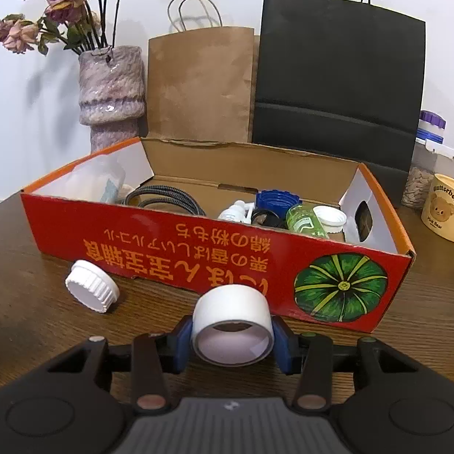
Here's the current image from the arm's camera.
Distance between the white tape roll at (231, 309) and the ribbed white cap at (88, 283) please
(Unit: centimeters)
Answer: 10.0 cm
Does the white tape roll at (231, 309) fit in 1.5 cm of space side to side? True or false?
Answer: false
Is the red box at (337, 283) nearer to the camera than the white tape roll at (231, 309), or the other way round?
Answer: the white tape roll
